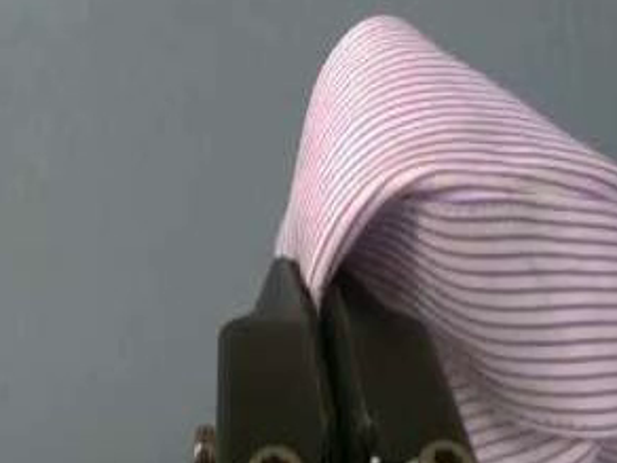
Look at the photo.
How far into the scene is the spot at pixel (244, 440), counting from the camera?
1. 10cm
2. 29cm
3. 17cm
-> 1
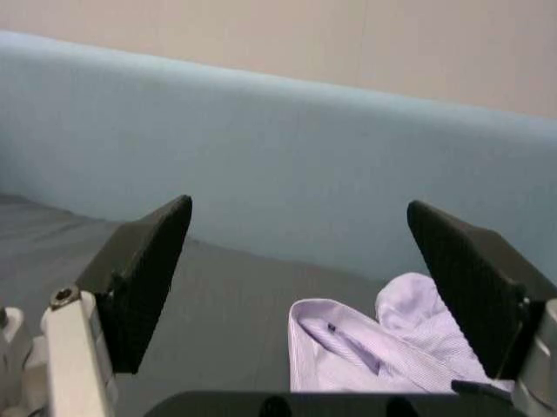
How far into the scene is the spot at pixel (359, 271), counting from the camera?
1. 13cm
2. 42cm
3. 75cm
4. 23cm
-> 3
